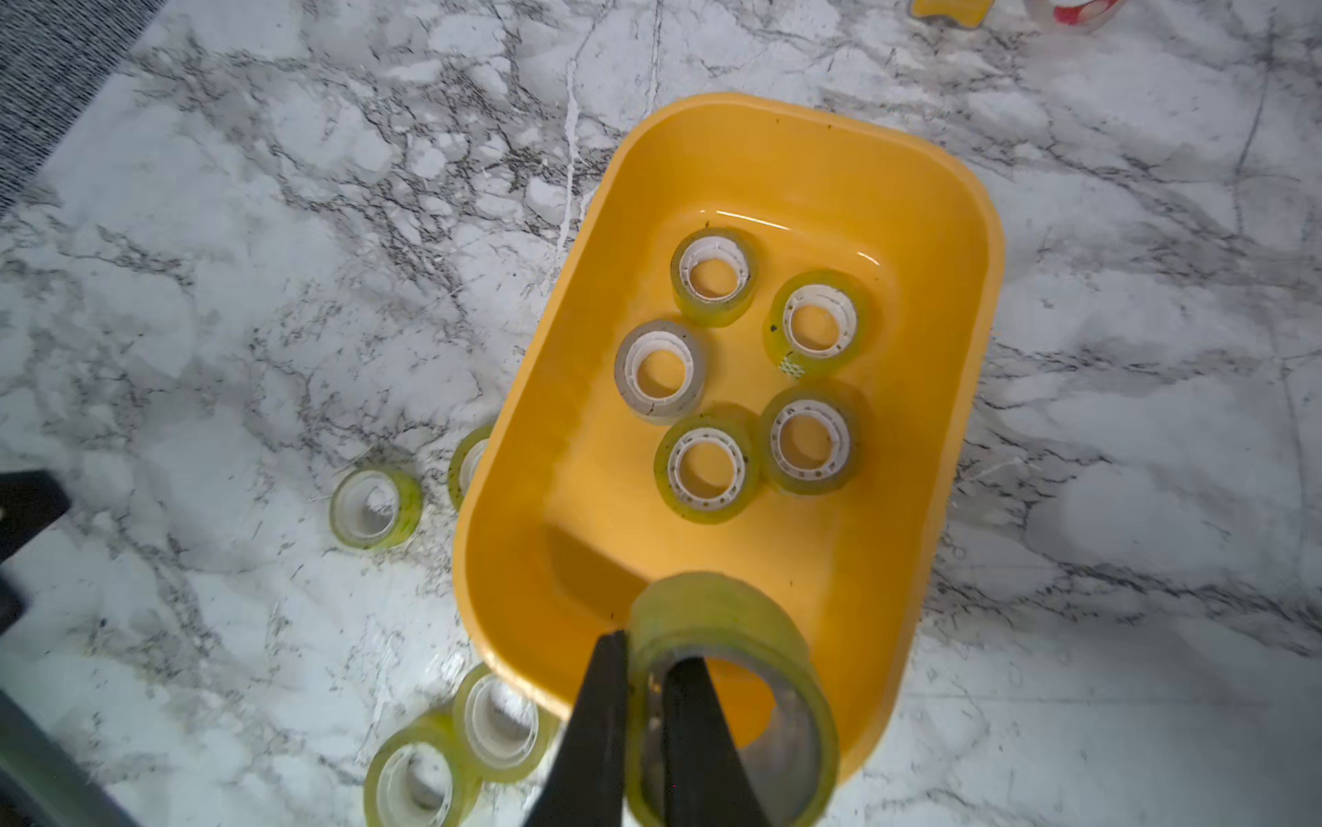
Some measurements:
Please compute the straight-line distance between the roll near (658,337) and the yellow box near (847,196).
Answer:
110 millimetres
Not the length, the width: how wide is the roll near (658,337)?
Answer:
46 millimetres
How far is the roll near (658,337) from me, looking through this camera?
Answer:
238 millimetres
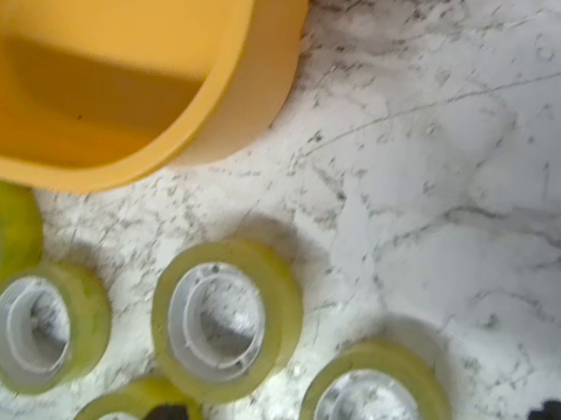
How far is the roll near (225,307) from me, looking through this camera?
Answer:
203 millimetres
